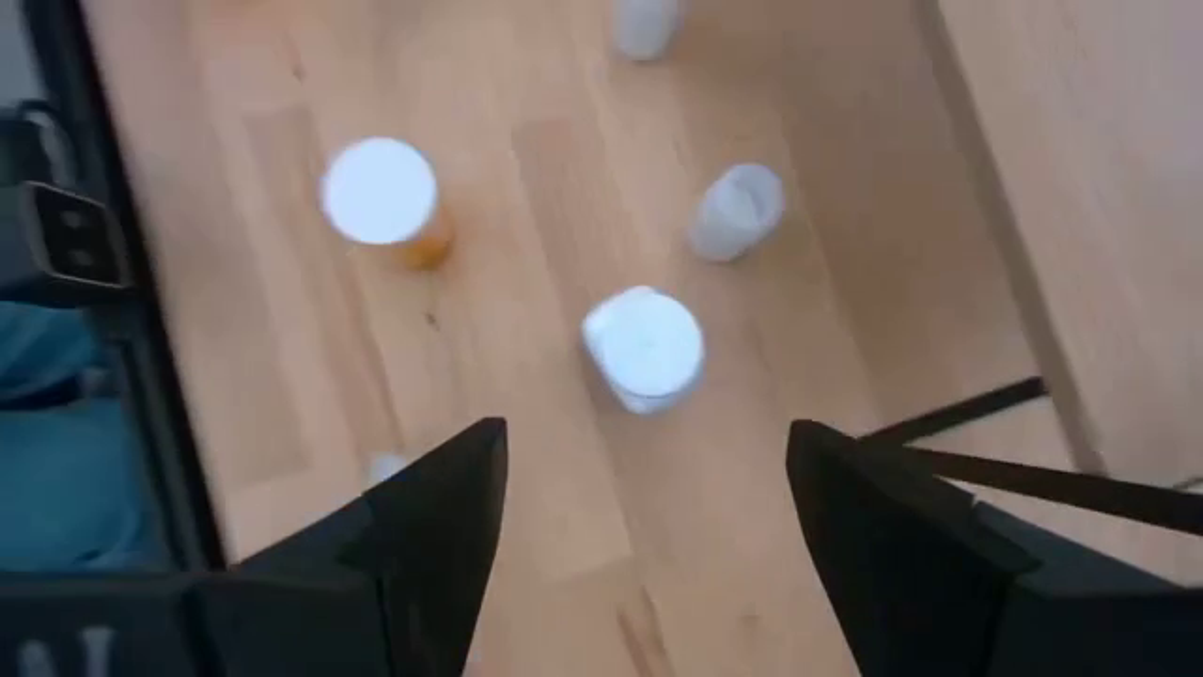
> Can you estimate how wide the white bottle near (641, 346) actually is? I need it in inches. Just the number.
1.6
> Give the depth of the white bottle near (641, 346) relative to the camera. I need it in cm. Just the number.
22.9
